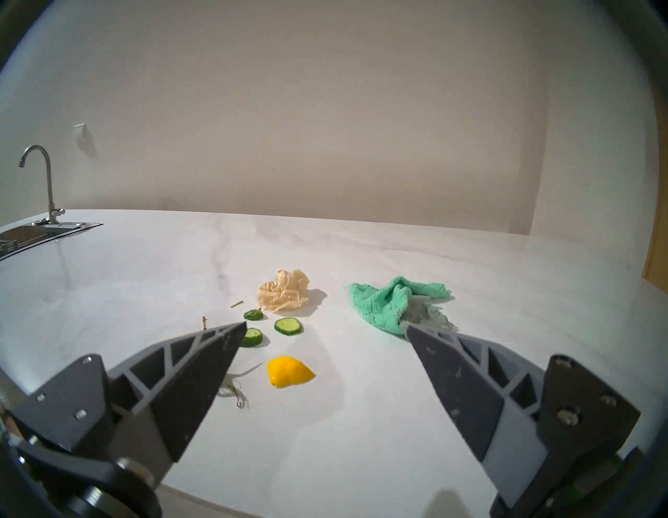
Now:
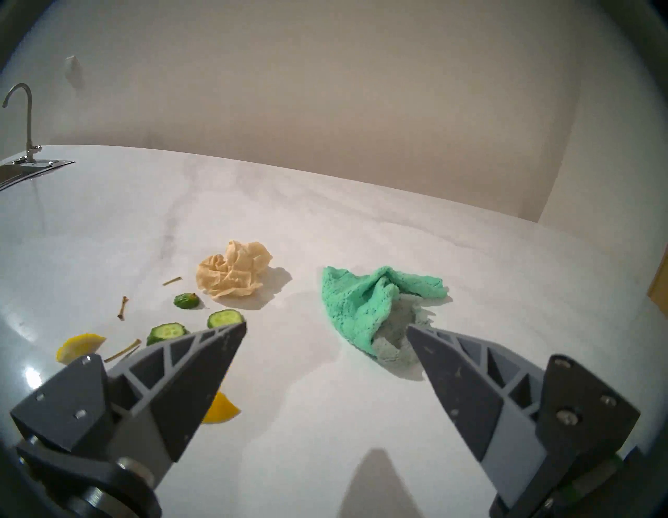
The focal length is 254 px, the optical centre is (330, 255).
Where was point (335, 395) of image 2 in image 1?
[379, 361]
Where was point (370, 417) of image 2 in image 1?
[407, 371]
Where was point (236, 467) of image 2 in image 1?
[322, 408]
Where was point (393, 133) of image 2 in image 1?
[385, 176]
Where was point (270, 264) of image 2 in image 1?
[308, 287]
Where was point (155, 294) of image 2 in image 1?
[227, 314]
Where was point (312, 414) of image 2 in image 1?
[366, 373]
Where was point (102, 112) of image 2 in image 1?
[119, 178]
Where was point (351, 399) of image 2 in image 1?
[391, 362]
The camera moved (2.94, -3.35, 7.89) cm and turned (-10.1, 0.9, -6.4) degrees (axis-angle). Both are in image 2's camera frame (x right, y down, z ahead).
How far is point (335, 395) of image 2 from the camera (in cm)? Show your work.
In image 1: (379, 361)
Lens distortion: small
Corrected for the turn = (379, 361) rotated by (10.1, -0.9, 6.4) degrees = (363, 316)
Parallax in y = 316 - 395 = -79 px
Pixels from centre = 316 - 255 = 61 px
Depth = (focal length * move down - pixels from centre * move ahead) / parallax = (254 * (-3.35) - 61 * 7.89) / (-79) = (-850.9 - 481.29) / (-79) = -1332.19 / (-79) = 16.9 cm
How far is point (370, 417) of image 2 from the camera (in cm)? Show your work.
In image 1: (407, 371)
Lens distortion: too large to triangulate
Depth by eye ≈ 15.3 cm
